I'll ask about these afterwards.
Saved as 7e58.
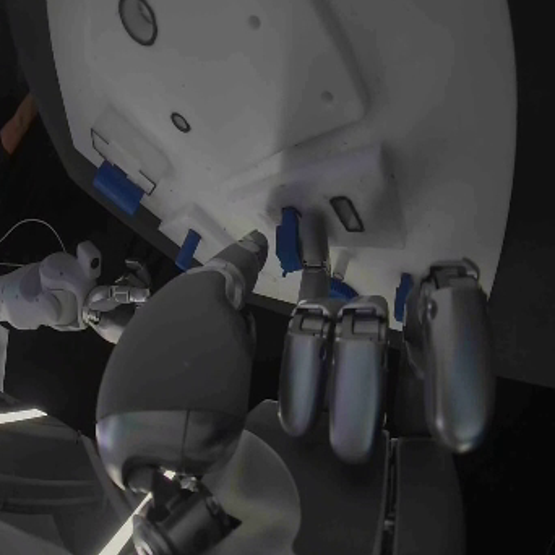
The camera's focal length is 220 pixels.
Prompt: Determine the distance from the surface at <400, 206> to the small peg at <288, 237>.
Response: 6.2 centimeters

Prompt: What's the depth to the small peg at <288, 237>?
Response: 12.6 centimeters

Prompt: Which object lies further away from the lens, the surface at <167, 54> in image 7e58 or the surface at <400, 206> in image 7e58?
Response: the surface at <400, 206> in image 7e58

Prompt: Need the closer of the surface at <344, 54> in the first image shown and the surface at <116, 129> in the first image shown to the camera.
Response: the surface at <344, 54> in the first image shown

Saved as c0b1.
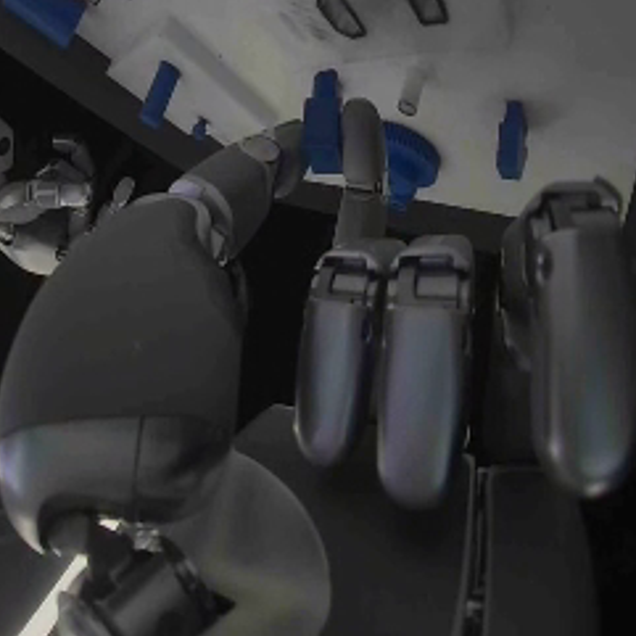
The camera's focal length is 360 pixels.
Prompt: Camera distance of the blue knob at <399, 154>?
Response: 20.0 centimeters

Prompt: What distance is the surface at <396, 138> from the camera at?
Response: 19.1 centimeters

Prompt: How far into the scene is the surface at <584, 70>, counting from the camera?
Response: 9.7 centimeters

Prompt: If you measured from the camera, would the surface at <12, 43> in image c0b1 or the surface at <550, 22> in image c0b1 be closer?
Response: the surface at <550, 22> in image c0b1

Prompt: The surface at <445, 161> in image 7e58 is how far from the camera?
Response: 6.6 centimeters

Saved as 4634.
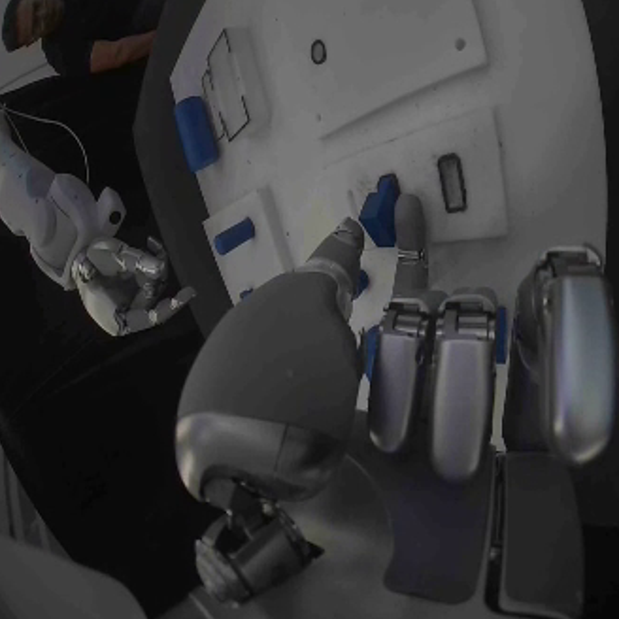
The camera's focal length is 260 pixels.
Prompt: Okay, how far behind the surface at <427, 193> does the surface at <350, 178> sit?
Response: 2.9 centimeters

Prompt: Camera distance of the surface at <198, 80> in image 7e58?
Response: 7.6 centimeters

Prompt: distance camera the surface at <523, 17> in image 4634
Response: 5.1 centimeters

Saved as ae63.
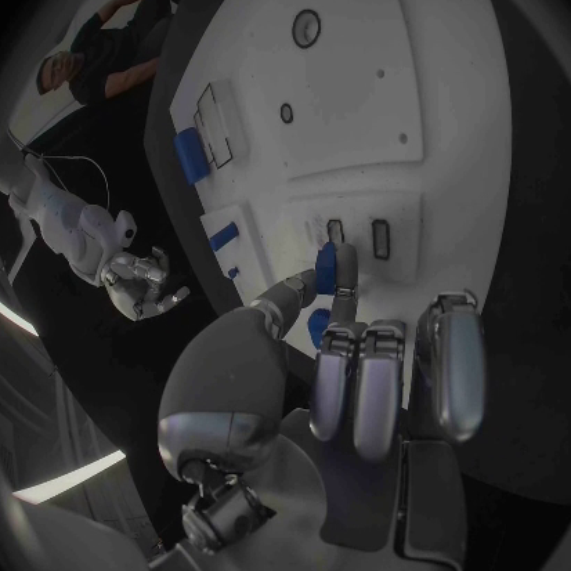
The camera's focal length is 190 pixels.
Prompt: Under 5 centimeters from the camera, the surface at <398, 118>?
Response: no

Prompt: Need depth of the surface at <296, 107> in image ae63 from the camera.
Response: 11.0 centimeters

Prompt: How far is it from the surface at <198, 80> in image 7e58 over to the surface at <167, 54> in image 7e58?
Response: 1.7 centimeters

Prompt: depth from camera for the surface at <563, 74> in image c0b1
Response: 10.4 centimeters

